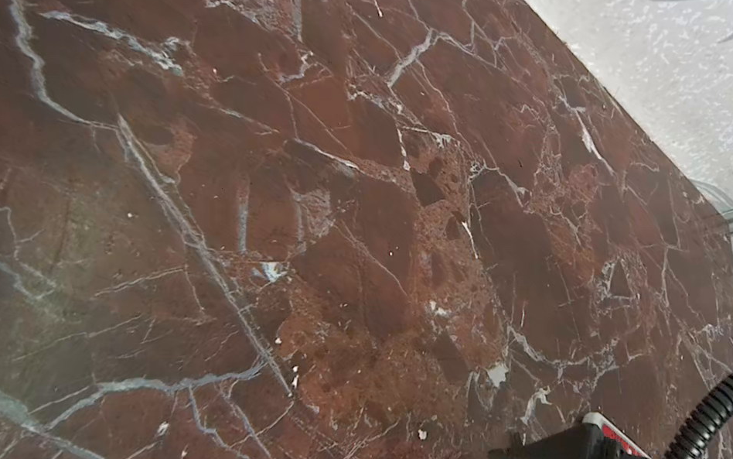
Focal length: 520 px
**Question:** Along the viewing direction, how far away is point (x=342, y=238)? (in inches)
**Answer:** Approx. 12 in.

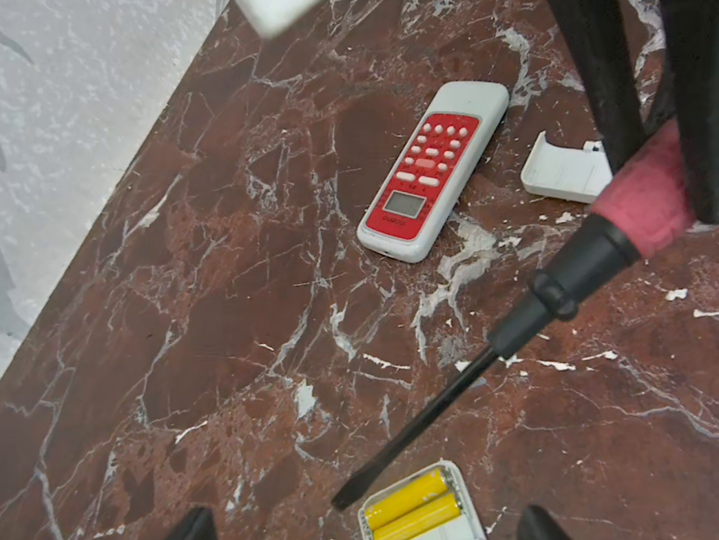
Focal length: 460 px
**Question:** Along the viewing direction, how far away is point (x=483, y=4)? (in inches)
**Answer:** Approx. 15 in.

